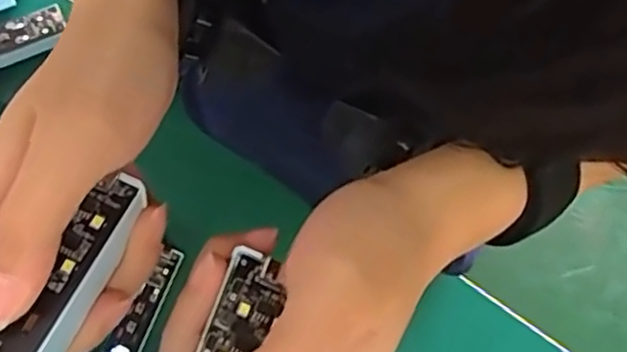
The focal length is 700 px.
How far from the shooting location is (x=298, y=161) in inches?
14.14

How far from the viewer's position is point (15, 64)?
20.98 inches

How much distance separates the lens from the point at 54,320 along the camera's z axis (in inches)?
7.64

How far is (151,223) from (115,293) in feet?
0.082

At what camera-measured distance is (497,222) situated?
25.7cm

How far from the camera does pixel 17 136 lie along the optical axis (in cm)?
19.5

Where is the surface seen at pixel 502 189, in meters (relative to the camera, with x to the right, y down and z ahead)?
(0.064, 0.004, 0.253)

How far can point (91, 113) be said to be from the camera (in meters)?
0.191

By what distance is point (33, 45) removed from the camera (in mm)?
528

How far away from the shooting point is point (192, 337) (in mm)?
220

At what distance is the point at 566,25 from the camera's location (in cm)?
18.8

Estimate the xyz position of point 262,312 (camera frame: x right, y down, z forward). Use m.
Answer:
(-0.016, 0.040, 0.210)

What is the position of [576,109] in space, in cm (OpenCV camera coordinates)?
(6.9, -1.8, 19.8)
